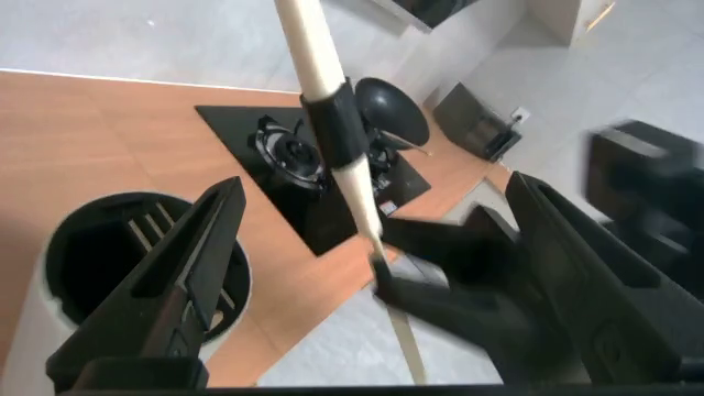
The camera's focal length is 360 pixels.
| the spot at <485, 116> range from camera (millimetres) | 1490 |
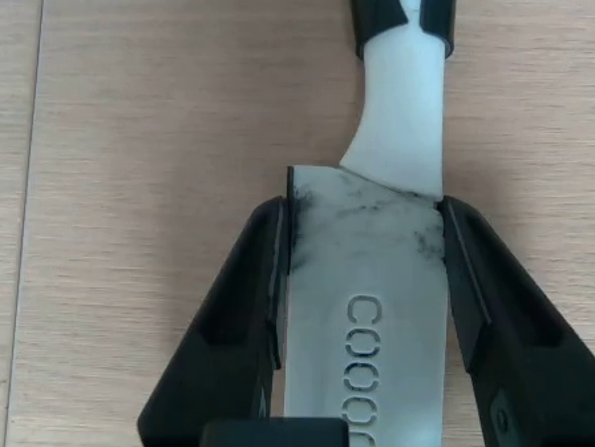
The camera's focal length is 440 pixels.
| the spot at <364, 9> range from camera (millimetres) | 129 |
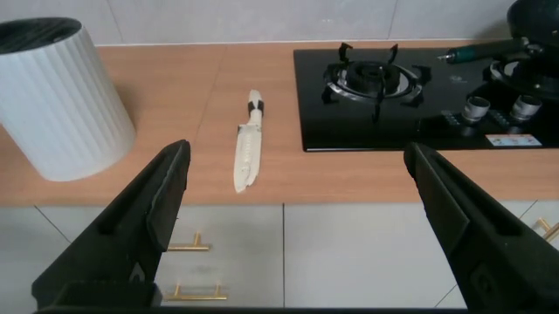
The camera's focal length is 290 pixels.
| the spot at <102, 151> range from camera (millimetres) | 442 |
